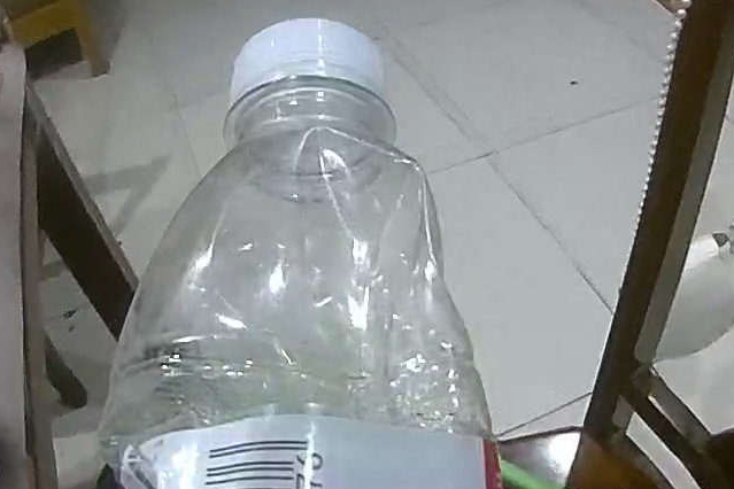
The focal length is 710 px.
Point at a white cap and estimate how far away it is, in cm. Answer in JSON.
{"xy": [301, 47], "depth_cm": 13.6}
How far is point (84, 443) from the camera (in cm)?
115.4
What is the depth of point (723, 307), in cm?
49.6
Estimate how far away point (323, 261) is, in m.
0.109
